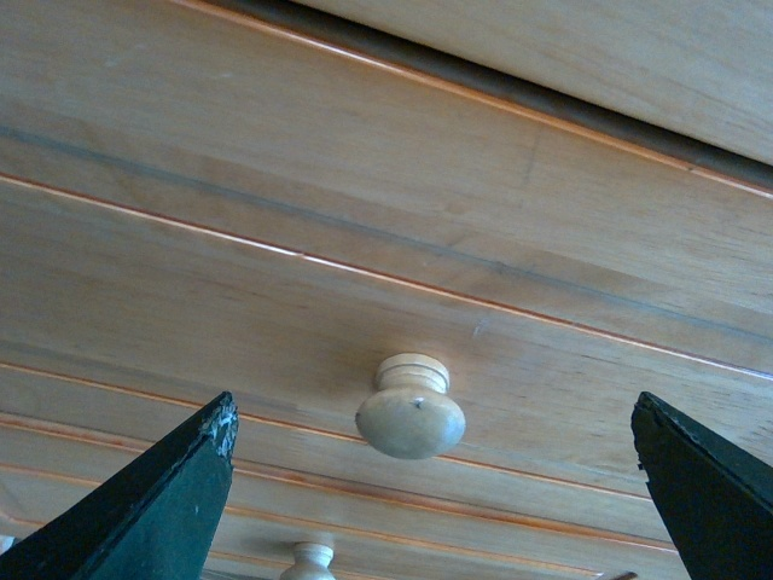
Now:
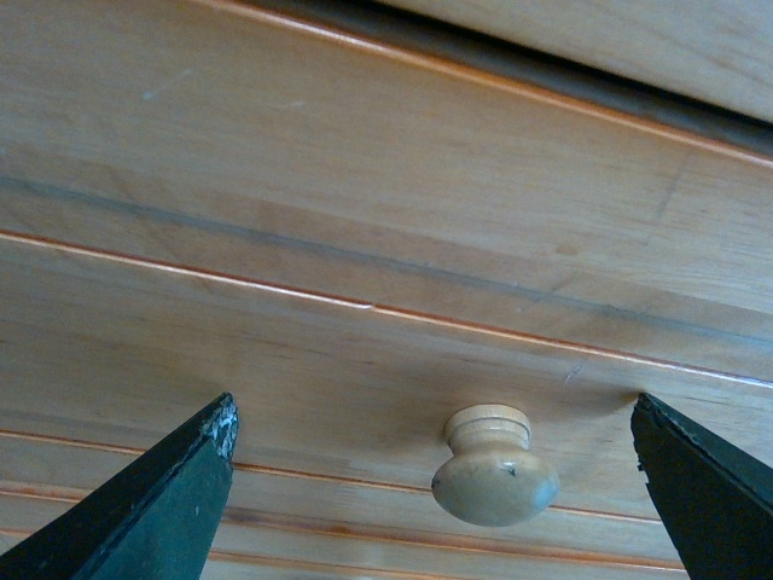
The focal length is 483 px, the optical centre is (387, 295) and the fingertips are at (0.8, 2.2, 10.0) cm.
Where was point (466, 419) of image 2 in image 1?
[390, 365]
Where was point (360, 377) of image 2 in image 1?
[298, 321]
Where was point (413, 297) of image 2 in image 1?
[335, 248]
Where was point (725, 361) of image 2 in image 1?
[611, 322]
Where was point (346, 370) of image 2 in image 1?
[285, 313]
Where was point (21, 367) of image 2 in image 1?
[12, 299]
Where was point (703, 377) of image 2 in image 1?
[594, 336]
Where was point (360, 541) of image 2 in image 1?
[315, 492]
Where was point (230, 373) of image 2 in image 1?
[187, 312]
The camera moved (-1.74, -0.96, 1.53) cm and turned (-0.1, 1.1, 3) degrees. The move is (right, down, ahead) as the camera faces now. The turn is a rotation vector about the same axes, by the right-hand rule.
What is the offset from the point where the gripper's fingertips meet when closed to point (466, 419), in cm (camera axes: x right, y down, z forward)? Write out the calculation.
In image 1: (390, 365)
Lens distortion: small
Without the rotation = (390, 365) rotated by (0.1, -1.1, -3) degrees = (384, 364)
Parallax in x = 384 - 466 = -82 px
Pixels from centre = 384 - 387 = -3 px
Depth = (focal length × move right - pixels from centre × move ahead) / parallax = (483 × (-1.74) - (-3) × 1.53) / (-82) = (-840.42 - (-4.59)) / (-82) = -835.83 / (-82) = 10.2 cm
Right of the camera = (x - centre x) × depth / focal length = (466 - 387) × 10.2 / 483 = 1.7 cm
Down from the camera = (y - centre y) × depth / focal length = (419 - 295) × 10.2 / 483 = 2.6 cm
From the fingertips = (right, down, depth) - fingertips = (1.7, 2.6, 10.2) - (0.8, 2.2, 10.0) = (0.9, 0.4, 0.2) cm
Is that point where the fingertips would close? yes
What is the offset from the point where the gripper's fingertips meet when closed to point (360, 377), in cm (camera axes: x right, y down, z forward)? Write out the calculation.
In image 1: (298, 321)
Lens distortion: small
Without the rotation = (298, 321) rotated by (0.1, -1.1, -3) degrees = (290, 325)
Parallax in x = 290 - 360 = -70 px
Pixels from centre = 290 - 387 = -97 px
Depth = (focal length × move right - pixels from centre × move ahead) / parallax = (483 × (-1.74) - (-97) × 1.53) / (-70) = (-840.42 - (-148.41)) / (-70) = -692.01 / (-70) = 9.9 cm
Right of the camera = (x - centre x) × depth / focal length = (360 - 387) × 9.9 / 483 = -0.6 cm
Down from the camera = (y - centre y) × depth / focal length = (377 - 295) × 9.9 / 483 = 1.7 cm
From the fingertips = (right, down, depth) - fingertips = (-0.6, 1.7, 9.9) - (0.8, 2.2, 10.0) = (-1.4, -0.5, -0.1) cm
Is that point where the fingertips would close? yes
